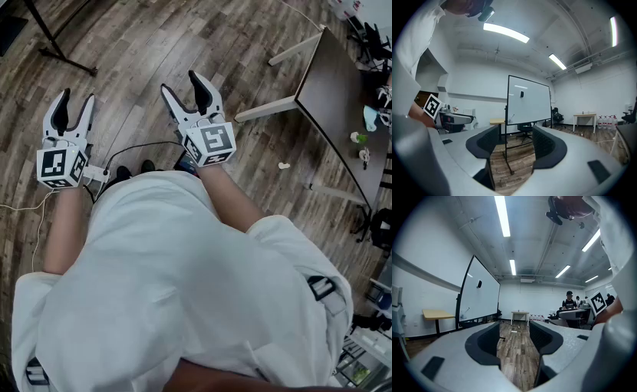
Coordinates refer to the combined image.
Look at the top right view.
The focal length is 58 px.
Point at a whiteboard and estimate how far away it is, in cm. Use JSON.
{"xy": [529, 100], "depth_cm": 117.3}
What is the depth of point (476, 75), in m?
1.93
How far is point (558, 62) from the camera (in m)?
1.82
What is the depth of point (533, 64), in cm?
265.1
